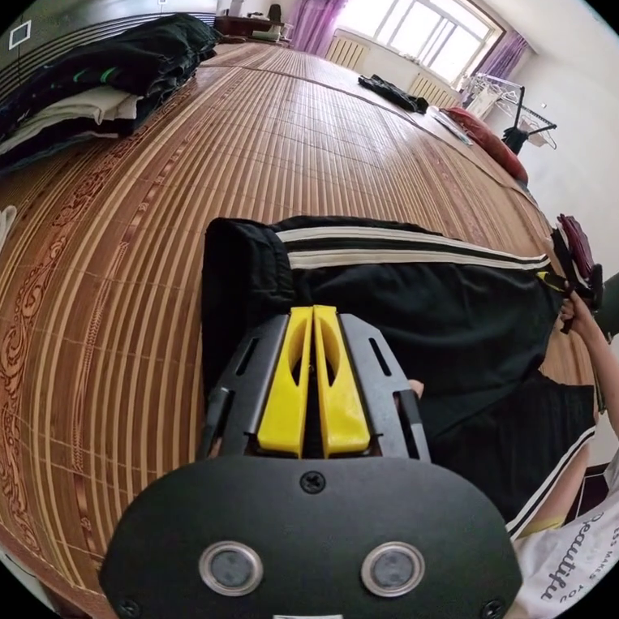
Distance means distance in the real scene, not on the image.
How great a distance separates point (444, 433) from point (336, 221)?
0.35m

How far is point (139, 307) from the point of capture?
0.20 meters

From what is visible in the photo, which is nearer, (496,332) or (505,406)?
(505,406)

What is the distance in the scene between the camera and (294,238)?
29.7 centimetres

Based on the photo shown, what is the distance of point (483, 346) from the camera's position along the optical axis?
1.143 ft

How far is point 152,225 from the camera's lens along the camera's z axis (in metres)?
0.24

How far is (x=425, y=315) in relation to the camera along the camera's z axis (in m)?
0.32

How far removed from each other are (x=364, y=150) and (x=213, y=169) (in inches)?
15.33

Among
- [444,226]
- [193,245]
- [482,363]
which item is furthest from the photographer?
[444,226]

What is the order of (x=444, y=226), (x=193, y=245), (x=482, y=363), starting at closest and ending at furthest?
(x=193, y=245)
(x=482, y=363)
(x=444, y=226)

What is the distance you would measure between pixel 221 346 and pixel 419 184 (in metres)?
0.61

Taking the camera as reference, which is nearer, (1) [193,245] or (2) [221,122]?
(1) [193,245]

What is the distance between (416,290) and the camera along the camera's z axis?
337mm

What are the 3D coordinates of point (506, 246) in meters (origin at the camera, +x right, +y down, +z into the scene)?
(0.685, -0.219, 0.604)

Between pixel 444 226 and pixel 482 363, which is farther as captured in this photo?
pixel 444 226

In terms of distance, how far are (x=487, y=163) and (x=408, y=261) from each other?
1575mm

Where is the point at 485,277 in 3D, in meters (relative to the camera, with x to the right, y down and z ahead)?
(0.404, -0.074, 0.433)

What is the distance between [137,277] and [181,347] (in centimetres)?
9.7

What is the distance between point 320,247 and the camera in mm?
306

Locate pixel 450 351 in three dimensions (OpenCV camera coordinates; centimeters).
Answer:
(21.9, 6.6, 31.5)

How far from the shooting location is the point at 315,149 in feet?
1.36

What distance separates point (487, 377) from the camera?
319 millimetres

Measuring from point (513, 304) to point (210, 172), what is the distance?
723 millimetres
